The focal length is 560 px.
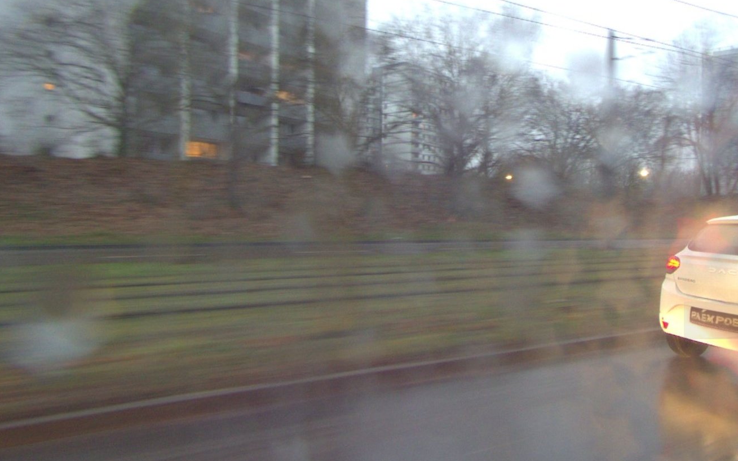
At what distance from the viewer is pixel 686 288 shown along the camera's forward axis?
438 cm

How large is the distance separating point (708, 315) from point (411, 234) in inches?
865

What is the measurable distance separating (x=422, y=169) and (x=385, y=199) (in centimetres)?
652

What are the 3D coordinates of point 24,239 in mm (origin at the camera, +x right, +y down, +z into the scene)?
(-11403, 269, 19568)

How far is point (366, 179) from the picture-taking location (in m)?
31.2

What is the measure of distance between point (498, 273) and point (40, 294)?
7.86m

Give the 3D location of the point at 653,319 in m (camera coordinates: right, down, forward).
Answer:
(2.44, 0.73, 4.58)

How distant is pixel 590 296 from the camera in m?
8.07

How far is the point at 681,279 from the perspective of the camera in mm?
4403

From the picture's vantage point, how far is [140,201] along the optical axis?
24225 millimetres

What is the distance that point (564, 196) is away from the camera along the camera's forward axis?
120ft

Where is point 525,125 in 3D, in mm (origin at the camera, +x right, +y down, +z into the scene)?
(9333, -6008, 32234)

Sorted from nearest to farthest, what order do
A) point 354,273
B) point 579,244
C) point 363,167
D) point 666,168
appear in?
point 354,273 < point 579,244 < point 363,167 < point 666,168

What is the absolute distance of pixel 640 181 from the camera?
4490cm

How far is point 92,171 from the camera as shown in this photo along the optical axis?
2530cm

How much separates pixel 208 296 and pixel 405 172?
86.1 feet

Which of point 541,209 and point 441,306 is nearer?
point 441,306

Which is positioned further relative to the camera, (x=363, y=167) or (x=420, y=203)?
(x=363, y=167)

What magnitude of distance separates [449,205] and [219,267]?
66.3ft

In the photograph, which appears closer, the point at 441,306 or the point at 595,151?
the point at 441,306

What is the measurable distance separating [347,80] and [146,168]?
2323 centimetres

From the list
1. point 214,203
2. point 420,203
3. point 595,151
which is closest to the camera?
point 214,203

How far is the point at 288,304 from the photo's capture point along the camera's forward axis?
25.5 ft
